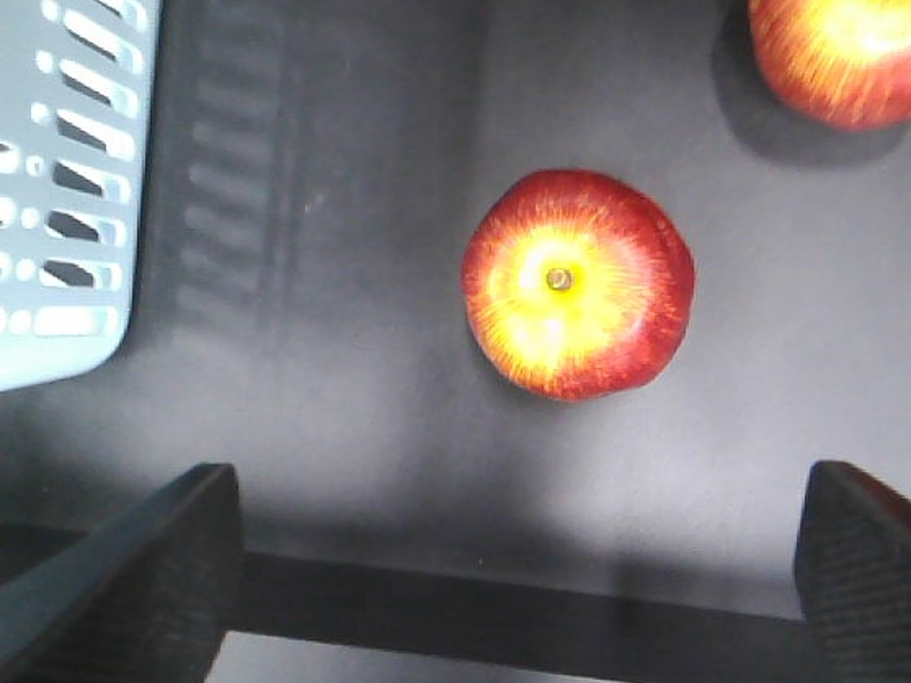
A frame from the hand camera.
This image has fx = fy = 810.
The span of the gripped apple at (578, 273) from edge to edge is 2.7 in.
